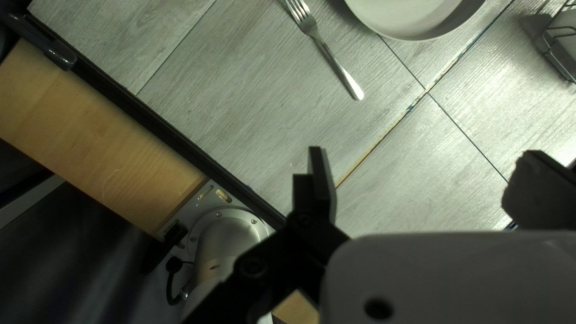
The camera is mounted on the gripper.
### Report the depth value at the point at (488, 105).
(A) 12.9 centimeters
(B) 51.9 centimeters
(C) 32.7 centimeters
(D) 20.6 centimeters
(B)

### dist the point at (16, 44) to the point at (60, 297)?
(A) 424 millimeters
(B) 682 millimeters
(A)

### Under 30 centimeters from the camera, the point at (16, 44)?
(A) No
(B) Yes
(A)

